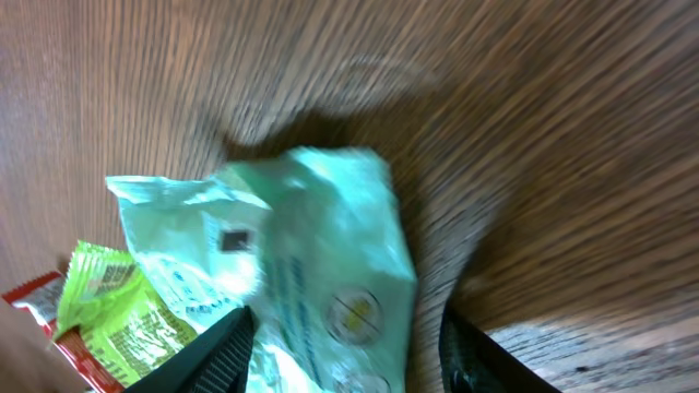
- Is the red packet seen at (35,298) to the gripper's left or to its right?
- left
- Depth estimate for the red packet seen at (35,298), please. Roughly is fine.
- ~0.22 m
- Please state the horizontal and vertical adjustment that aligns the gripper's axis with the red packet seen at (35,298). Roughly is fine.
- left by 0.20 m, down by 0.08 m
